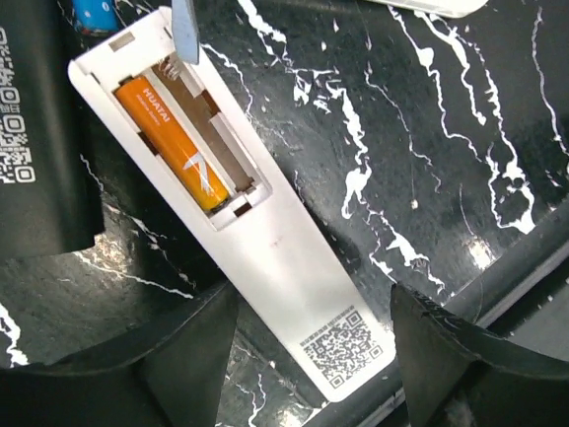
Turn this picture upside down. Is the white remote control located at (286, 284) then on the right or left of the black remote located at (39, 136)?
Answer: left
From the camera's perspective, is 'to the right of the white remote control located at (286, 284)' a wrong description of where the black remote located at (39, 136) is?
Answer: yes
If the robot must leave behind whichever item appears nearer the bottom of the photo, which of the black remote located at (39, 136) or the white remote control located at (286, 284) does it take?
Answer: the black remote
